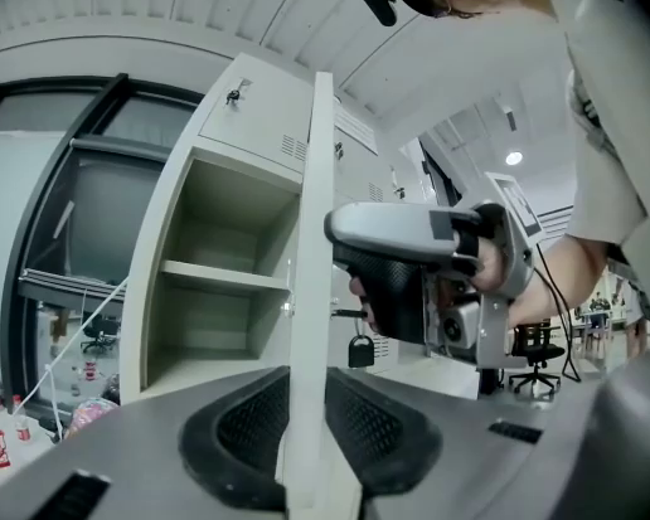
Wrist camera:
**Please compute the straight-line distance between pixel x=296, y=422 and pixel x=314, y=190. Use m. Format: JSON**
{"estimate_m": 0.152}

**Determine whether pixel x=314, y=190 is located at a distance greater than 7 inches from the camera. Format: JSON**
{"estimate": false}

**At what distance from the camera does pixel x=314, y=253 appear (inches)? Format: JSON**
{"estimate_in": 4.6}

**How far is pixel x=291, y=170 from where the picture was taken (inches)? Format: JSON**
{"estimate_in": 15.9}

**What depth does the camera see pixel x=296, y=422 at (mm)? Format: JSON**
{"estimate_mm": 93}

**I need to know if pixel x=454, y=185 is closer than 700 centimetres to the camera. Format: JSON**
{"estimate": true}

